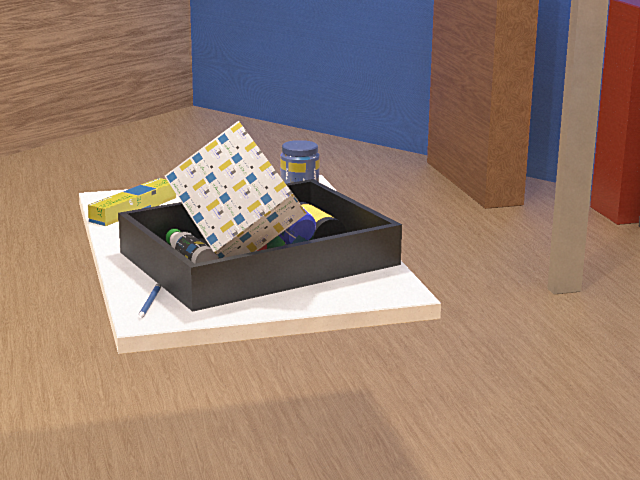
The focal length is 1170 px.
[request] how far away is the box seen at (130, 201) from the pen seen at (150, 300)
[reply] approx 0.44 m
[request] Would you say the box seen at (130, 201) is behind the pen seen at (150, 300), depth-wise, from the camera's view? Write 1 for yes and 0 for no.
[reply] 1
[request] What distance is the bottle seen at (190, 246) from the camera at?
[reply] Roughly 1.99 m.
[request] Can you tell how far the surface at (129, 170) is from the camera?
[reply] 4.78 m, roughly.
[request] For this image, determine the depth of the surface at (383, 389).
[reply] Maybe 3.00 m.
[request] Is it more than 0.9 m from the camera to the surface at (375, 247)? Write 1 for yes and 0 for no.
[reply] 1
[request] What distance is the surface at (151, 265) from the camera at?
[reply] Somewhere near 1.96 m.
